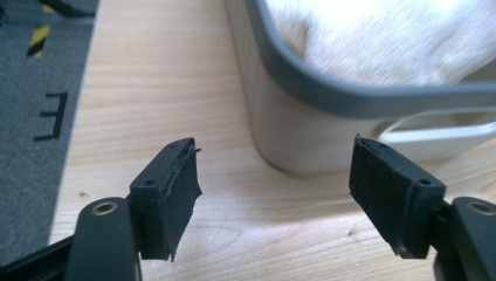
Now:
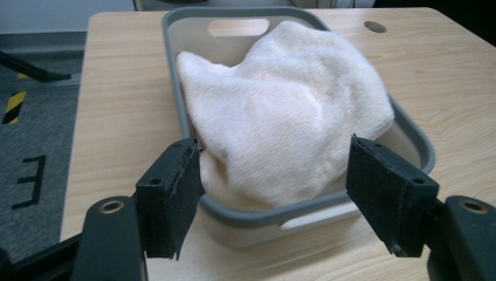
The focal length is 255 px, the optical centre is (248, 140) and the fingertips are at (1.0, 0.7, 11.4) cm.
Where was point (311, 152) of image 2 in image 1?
[426, 44]
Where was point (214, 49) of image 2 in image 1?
out of view
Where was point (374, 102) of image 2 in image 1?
out of view
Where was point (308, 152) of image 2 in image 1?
[422, 43]
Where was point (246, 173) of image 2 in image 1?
[333, 58]
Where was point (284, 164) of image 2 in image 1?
[386, 56]
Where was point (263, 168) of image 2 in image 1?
[357, 54]
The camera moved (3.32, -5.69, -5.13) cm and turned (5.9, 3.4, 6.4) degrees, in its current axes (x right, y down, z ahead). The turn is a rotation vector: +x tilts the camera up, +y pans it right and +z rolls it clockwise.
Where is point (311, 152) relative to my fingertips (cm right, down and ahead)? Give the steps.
In image 1: (426, 44)
Lens distortion: small
Corrected for the turn = (426, 44) rotated by (-5.9, -3.4, -6.4) degrees = (389, 59)
Parallax in y = 59 - 152 = -93 px
Pixels from centre = 59 - 140 = -81 px
Depth = (focal length · move down - pixels from centre · move ahead) / parallax = (255 · (-5.69) - (-81) · (-5.13)) / (-93) = (-1450.95 - 415.53) / (-93) = -1866.48 / (-93) = 20.1 cm
Right of the camera = (x - centre x) · depth / focal length = (311 - 248) · 20.1 / 255 = 5.0 cm
Down from the camera = (y - centre y) · depth / focal length = (152 - 140) · 20.1 / 255 = 0.9 cm
Offset = (right, down, depth) - fingertips = (5.0, 0.9, 20.1) - (1.0, 0.7, 11.4) = (4.0, 0.2, 8.7) cm
Between the fingers? no
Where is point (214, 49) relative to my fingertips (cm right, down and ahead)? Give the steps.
In image 1: out of view, so can't triangulate
Estimated depth ≈ 34.1 cm
Right of the camera = (x - centre x) · depth / focal length = (214 - 248) · 34.1 / 255 = -4.5 cm
Down from the camera = (y - centre y) · depth / focal length = (49 - 140) · 34.1 / 255 = -12.2 cm
Offset = (right, down, depth) - fingertips = (-4.5, -12.2, 34.1) - (1.0, 0.7, 11.4) = (-5.5, -12.9, 22.7) cm
Between the fingers? no
